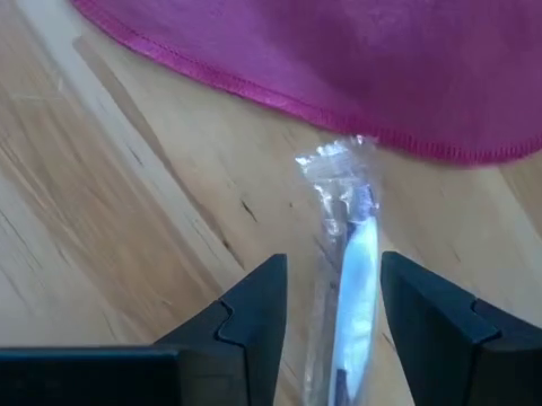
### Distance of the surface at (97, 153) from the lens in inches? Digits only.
4.9

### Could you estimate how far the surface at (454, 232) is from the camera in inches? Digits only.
4.8

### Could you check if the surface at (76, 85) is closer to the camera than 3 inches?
No.

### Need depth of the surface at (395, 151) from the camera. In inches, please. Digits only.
4.7

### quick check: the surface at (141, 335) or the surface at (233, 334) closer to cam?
surface at (233, 334)

